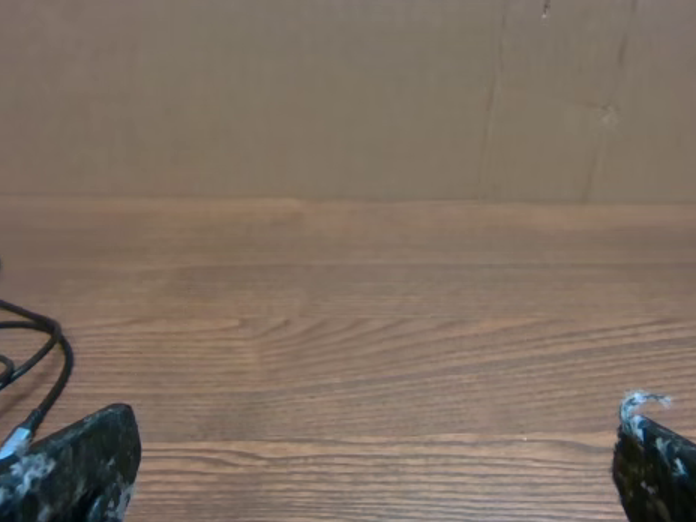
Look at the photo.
[request] Between the spot at (572, 341) and the spot at (242, 81), which is further from where the shot was taken? Tell me briefly.
[reply] My answer is the spot at (242, 81).
[request] Estimate how far from the lens the spot at (32, 404) is. Tell me briefly.
[reply] Maybe 329 millimetres.
[request] Has the spot at (96, 242) got more than 1000 millimetres of space between it and the camera?
[reply] no
[request] Work out which of the spot at (531, 234) and the spot at (126, 185) is closer to the camera. Tell me briefly.
[reply] The spot at (531, 234), it seems.
[request] The spot at (96, 242) from the spot at (531, 234), distance? Tell me briefly.
[reply] approx 465 millimetres
[request] If I'm looking through this camera, how far away is the spot at (650, 45)? Tell me briefly.
[reply] Approximately 526 millimetres.
